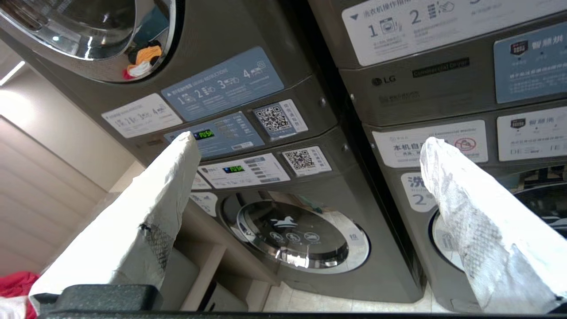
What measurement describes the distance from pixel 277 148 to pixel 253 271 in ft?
3.45

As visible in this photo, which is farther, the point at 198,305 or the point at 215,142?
the point at 198,305

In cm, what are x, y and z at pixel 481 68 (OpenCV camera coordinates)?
(28.5, -13.6, 41.4)

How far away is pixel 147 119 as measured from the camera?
751 mm

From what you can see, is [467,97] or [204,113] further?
[204,113]

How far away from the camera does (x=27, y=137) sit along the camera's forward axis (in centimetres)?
120.9

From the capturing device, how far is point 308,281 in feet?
4.37

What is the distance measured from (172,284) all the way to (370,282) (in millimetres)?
812

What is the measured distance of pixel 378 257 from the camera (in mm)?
977

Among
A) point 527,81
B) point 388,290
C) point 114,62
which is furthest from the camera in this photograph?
point 388,290

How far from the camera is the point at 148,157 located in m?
0.91

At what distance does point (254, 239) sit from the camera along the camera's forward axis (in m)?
1.18

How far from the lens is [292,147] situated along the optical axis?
2.251 feet

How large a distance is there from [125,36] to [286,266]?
3.496ft

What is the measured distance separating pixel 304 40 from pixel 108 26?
1.406ft

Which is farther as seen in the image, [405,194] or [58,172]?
[58,172]

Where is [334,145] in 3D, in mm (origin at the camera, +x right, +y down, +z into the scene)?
(114, -38, 656)

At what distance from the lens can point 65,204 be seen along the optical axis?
129.8 cm

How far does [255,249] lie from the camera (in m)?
1.24

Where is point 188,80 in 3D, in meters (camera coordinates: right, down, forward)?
(-0.201, -0.174, 0.608)

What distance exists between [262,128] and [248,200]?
357 millimetres

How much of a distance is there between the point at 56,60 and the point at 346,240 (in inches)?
36.40

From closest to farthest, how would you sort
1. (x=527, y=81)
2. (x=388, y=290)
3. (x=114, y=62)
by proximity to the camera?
(x=527, y=81) < (x=114, y=62) < (x=388, y=290)
